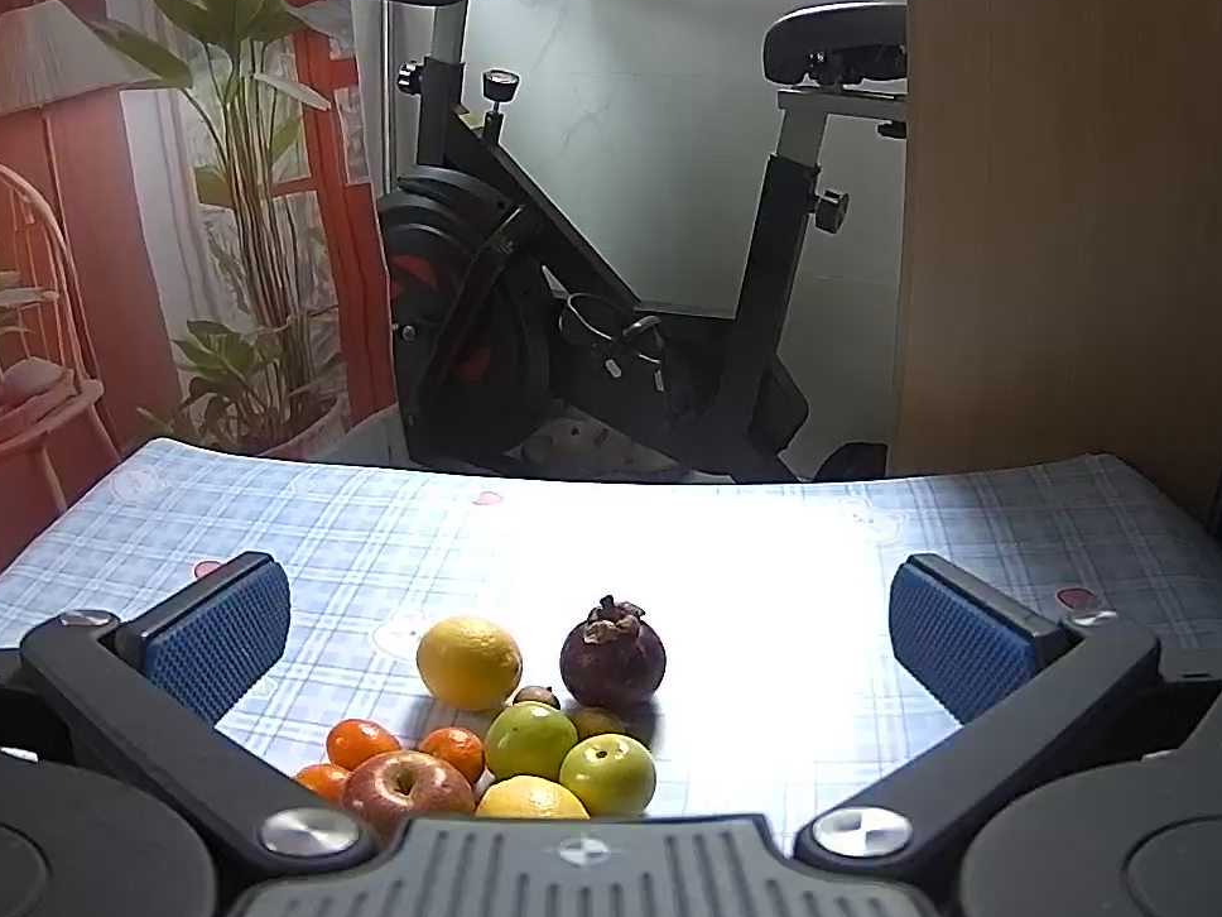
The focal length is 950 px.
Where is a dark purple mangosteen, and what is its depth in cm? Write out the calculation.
Position in the image: (614, 656)
Edge pixels: (569, 632), (659, 685)
Span in the image = sqrt((659 - 569)**2 + (685 - 632)**2) = 104 px
Real span ~ 5.6 cm
Distance = focal length * real span / span in the image = 950 * 5.6 / 104 = 51.2 cm
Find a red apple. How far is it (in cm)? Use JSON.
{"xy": [409, 786], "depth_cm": 40.3}
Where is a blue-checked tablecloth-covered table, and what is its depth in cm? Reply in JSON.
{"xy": [1034, 546], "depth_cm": 59.6}
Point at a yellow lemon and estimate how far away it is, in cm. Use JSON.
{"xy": [468, 662], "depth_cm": 49.0}
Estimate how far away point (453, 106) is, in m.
1.382
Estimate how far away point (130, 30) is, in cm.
101.6
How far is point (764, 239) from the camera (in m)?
1.158
